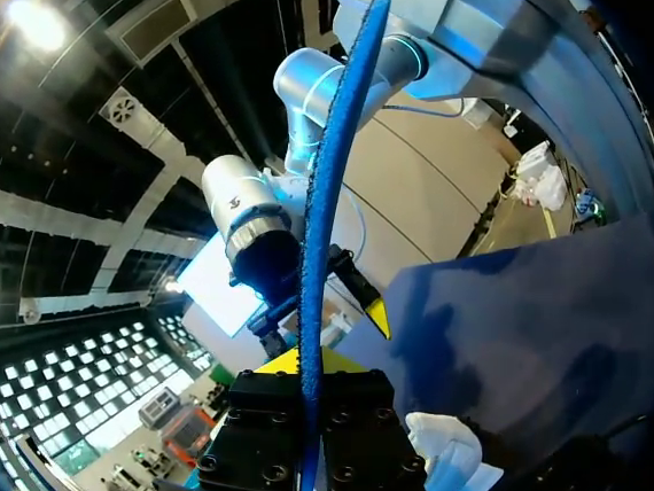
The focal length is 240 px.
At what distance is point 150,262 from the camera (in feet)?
22.45

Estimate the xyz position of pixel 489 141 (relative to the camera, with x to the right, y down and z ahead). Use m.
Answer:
(1.956, -1.251, 2.233)

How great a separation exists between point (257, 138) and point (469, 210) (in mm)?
6368

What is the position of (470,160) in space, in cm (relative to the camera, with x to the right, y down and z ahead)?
(162.7, -96.7, 226.4)

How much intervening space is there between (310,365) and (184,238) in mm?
8841

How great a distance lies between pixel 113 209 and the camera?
467.6cm

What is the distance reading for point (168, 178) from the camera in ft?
18.50

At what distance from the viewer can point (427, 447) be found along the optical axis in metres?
0.13

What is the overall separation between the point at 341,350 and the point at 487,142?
9.346 ft

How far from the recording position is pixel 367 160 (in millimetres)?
2259

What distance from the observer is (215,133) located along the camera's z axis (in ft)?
19.55

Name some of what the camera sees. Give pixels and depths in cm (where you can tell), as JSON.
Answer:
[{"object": "insole", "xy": [317, 272], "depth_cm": 6.9}, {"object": "shoe", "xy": [448, 456]}]

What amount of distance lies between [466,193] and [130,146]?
7320 mm

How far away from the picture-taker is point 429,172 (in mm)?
2264

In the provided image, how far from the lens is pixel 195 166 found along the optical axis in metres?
6.15

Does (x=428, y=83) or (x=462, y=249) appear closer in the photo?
(x=428, y=83)

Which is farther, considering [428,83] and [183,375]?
[183,375]

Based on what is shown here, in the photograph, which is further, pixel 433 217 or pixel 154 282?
pixel 154 282
